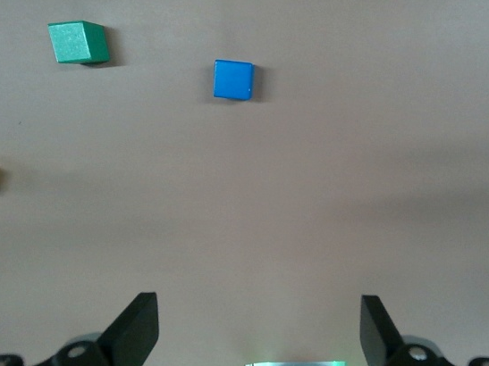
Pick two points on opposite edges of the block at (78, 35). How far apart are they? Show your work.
Actual size ≈ 5.2 cm
Edge pixels: (77, 20), (80, 62)
Size in the image = √((80 - 77)² + (62 - 20)²) = 42 px
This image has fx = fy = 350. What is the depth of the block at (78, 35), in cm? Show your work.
Depth = focal length · actual size / size in the image = 350 · 5.2 / 42 = 43.3 cm
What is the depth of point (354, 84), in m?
0.51
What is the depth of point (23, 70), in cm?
50.7
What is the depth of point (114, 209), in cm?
56.6
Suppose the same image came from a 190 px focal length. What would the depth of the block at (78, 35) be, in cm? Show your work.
Depth = focal length · actual size / size in the image = 190 · 5.2 / 42 = 23.5 cm
